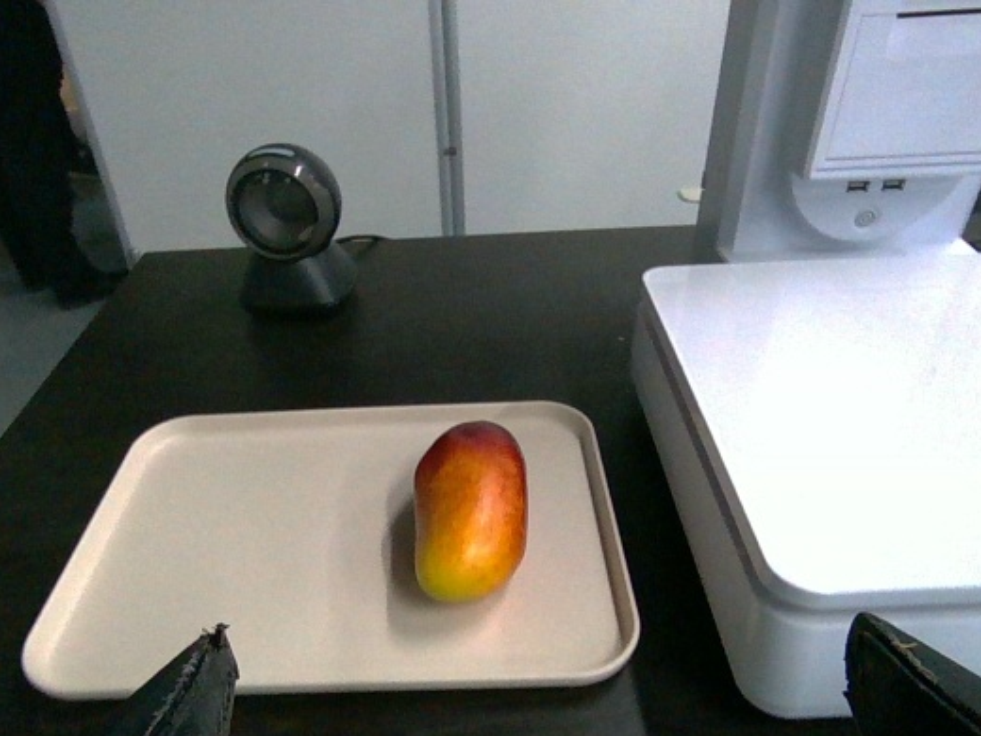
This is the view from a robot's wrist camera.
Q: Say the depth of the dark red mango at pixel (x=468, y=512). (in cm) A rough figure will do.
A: around 38 cm
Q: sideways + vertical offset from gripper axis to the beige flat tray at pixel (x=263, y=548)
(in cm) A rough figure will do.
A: left: 12 cm; down: 19 cm
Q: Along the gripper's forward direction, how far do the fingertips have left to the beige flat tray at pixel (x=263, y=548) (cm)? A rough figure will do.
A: around 28 cm
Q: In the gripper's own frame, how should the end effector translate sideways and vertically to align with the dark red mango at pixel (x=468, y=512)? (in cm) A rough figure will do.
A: left: 1 cm; down: 14 cm
